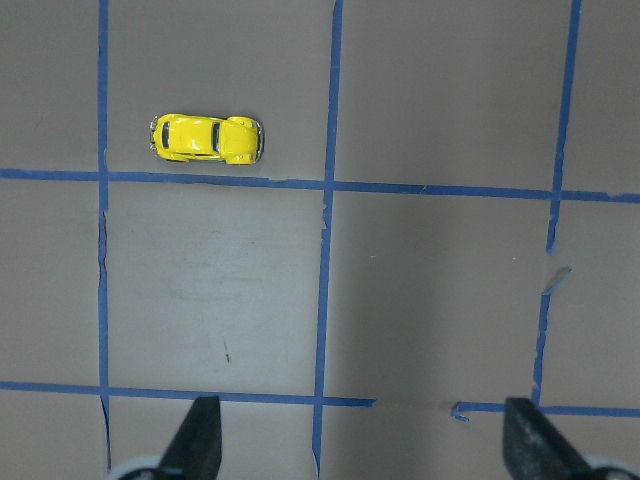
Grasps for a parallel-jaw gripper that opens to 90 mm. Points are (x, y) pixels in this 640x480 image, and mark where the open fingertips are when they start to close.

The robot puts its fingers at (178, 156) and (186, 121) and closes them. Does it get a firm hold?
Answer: No

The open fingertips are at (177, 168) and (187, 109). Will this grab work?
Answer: Yes

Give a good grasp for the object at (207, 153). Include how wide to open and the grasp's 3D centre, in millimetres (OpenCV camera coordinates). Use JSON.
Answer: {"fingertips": [[204, 170], [206, 108]], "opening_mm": 62, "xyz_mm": [-119, -104, 472]}

